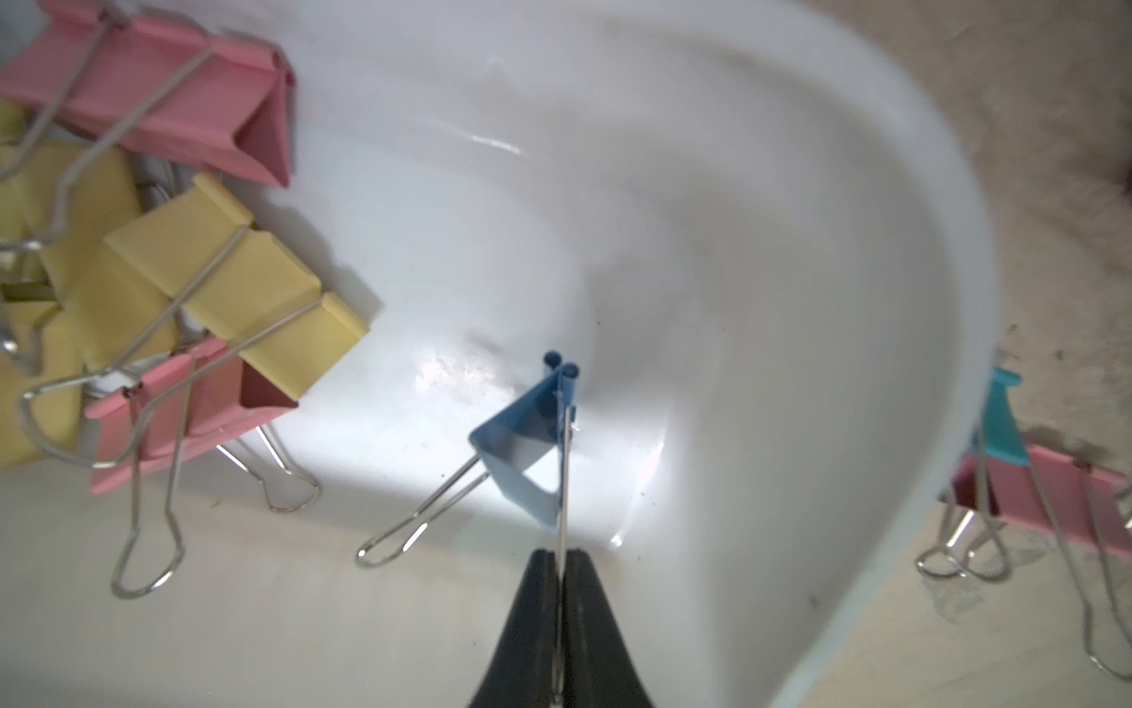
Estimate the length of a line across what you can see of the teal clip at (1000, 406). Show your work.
True size ≈ 2.6 cm
Edges: (997, 368), (1006, 462)
Apparent size = √((1006 - 997)² + (462 - 368)²) = 94 px
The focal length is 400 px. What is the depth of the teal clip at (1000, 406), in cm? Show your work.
Depth = focal length × true size / apparent size = 400 × 2.6 / 94 = 11.1 cm
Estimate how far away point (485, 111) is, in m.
0.097
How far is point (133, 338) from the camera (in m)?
0.106
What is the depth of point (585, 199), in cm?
10.4
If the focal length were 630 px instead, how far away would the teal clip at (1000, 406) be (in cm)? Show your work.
Depth = focal length × true size / apparent size = 630 × 2.6 / 94 = 17.4 cm
